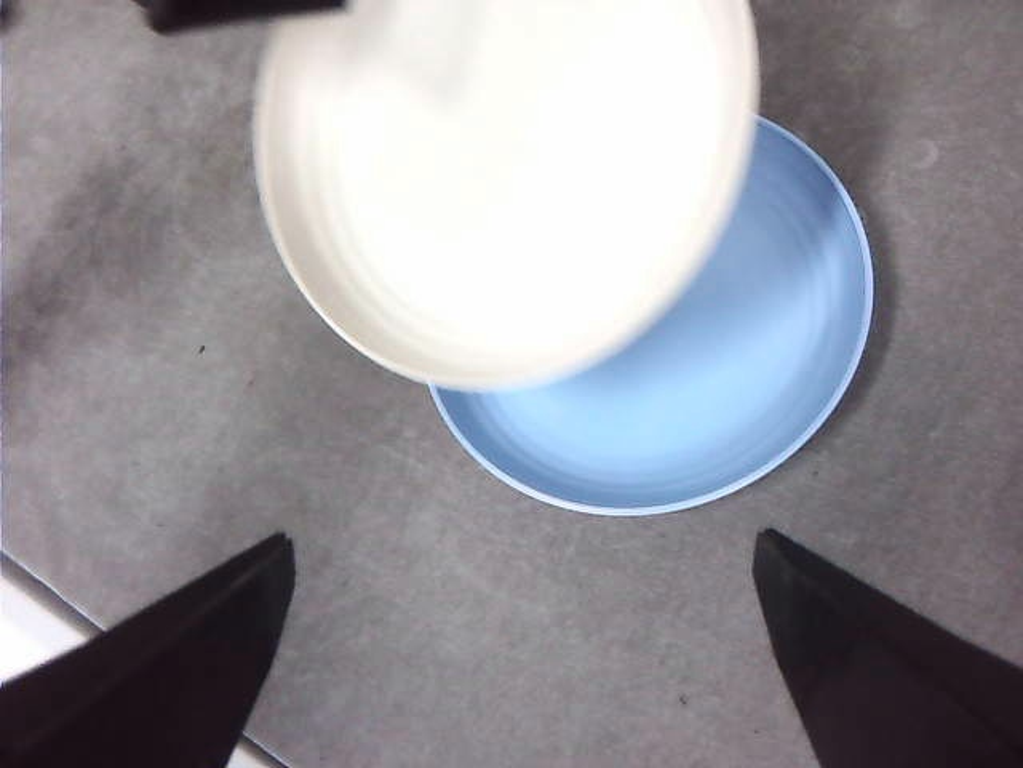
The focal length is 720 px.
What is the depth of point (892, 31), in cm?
35.1
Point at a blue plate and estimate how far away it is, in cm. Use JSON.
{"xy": [720, 376], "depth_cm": 31.7}
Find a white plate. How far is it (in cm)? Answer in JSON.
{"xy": [504, 184], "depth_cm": 27.6}
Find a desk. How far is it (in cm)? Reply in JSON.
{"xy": [528, 640], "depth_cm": 31.0}
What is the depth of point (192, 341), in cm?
41.6
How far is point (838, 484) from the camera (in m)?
0.295
